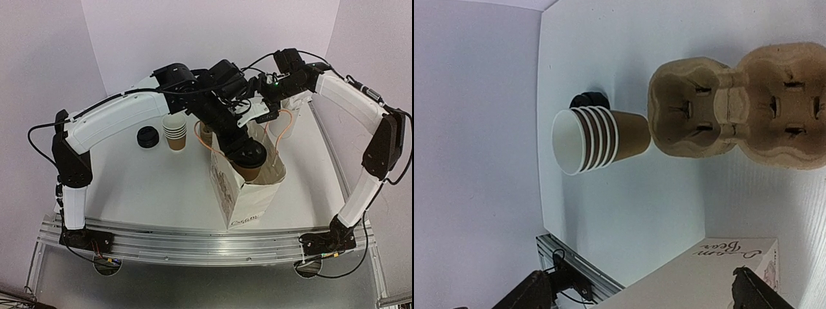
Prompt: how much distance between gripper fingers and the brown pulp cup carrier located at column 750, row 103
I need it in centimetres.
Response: The Euclidean distance from the gripper fingertips to the brown pulp cup carrier located at column 750, row 103 is 17.8 cm.

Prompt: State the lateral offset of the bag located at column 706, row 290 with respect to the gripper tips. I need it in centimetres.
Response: Taken left-right from the claw, the bag located at column 706, row 290 is located 5.2 cm to the right.

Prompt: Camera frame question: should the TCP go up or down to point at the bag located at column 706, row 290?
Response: For the jaws to point directly at the bag located at column 706, row 290, the camera frame direction is down.

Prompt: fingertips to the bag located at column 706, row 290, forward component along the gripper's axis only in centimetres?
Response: The forward distance from the fingertips along the gripper's pointing direction to the bag located at column 706, row 290 is 5.0 cm.

